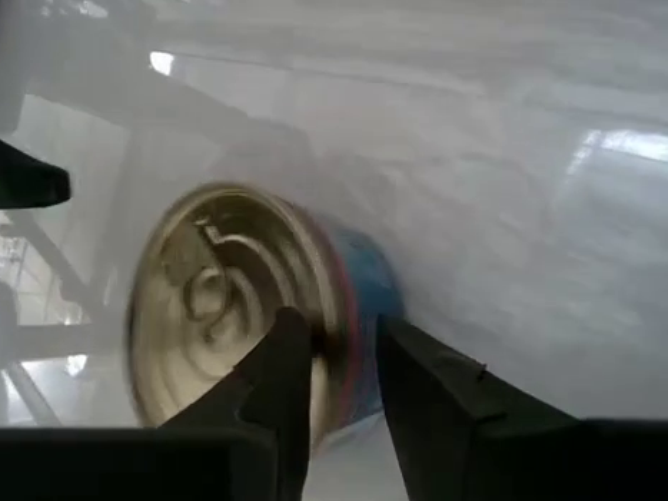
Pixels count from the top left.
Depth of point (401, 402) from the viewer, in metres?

0.092 m.

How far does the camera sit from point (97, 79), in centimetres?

28.0 cm.

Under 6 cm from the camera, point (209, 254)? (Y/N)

N.

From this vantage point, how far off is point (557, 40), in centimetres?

12.6 cm.

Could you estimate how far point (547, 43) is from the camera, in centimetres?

12.7 cm.

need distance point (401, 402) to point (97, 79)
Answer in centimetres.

28.5 cm.

